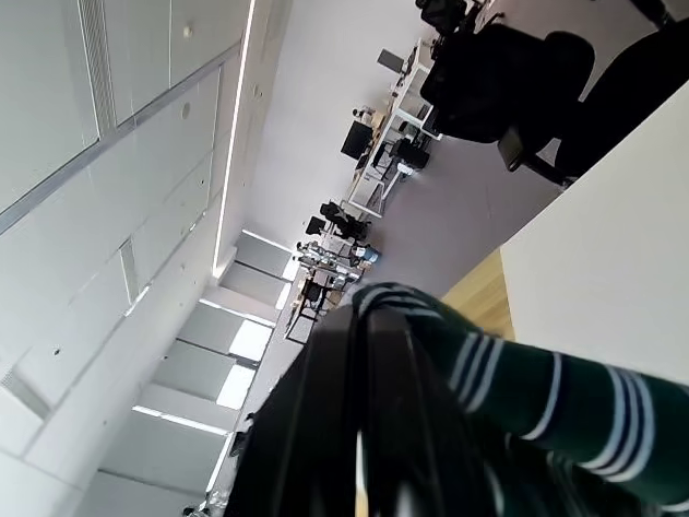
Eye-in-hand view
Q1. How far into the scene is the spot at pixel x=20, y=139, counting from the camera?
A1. About 189.0 cm.

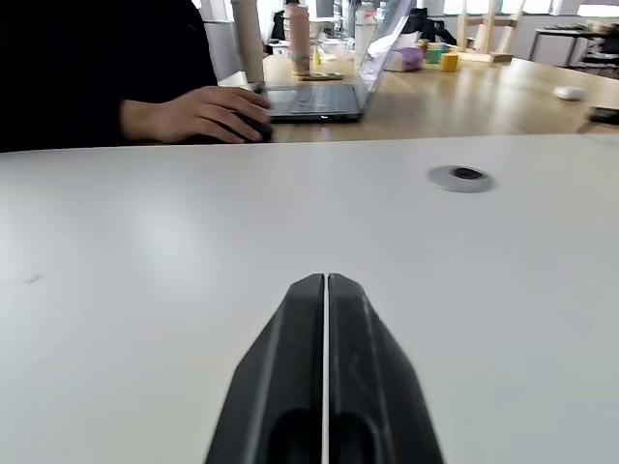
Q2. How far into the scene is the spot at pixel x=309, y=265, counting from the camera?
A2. About 19.1 cm.

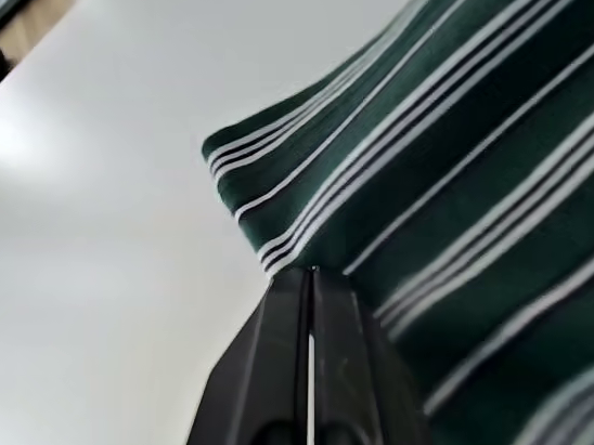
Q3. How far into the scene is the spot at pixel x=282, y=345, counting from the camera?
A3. About 6.1 cm.

